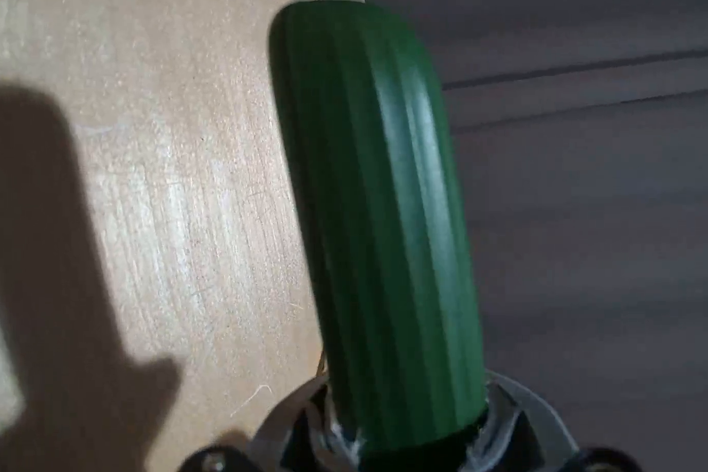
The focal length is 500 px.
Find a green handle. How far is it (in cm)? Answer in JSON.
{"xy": [360, 109], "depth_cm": 7.9}
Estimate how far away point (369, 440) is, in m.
0.09
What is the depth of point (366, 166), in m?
0.08
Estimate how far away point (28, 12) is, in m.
0.10
